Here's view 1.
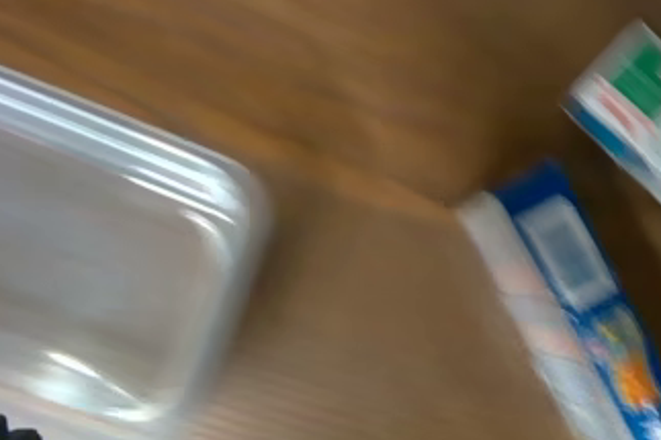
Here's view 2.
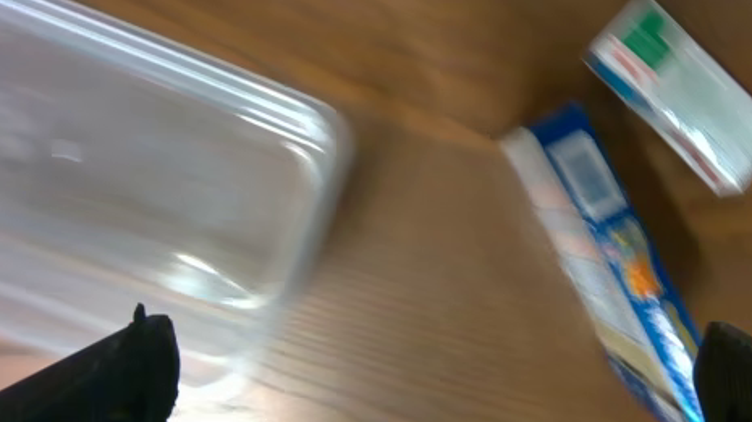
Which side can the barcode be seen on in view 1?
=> right
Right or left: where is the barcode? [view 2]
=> right
